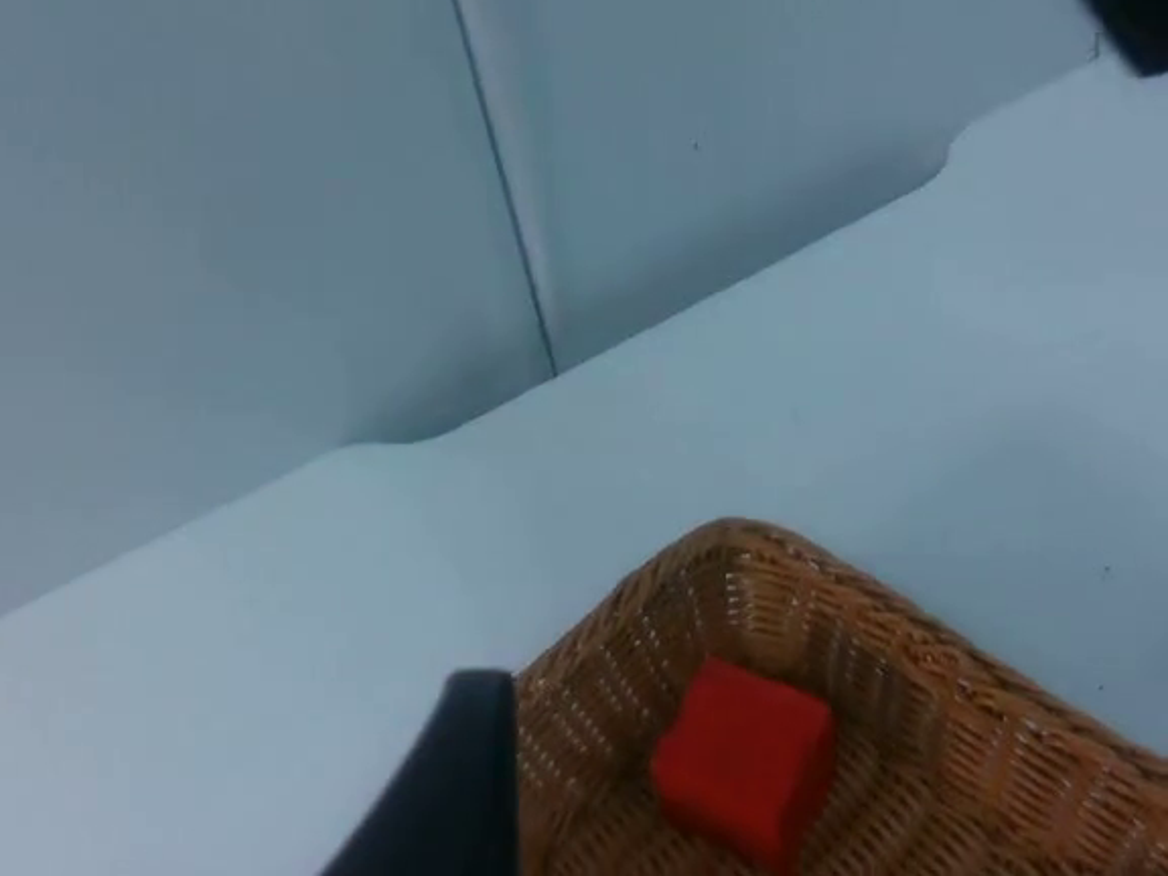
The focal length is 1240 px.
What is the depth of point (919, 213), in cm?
73.7
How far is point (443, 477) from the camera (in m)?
0.659
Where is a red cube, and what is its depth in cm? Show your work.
Pixel: (741, 757)
Endpoints: (708, 837), (782, 681)
Span in the image = √((782 - 708)² + (837 - 681)²) = 173 px
Physical span ≈ 6.4 cm
Depth = focal length × physical span / span in the image = 1240 × 6.4 / 173 = 45.9 cm
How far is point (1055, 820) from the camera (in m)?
0.086
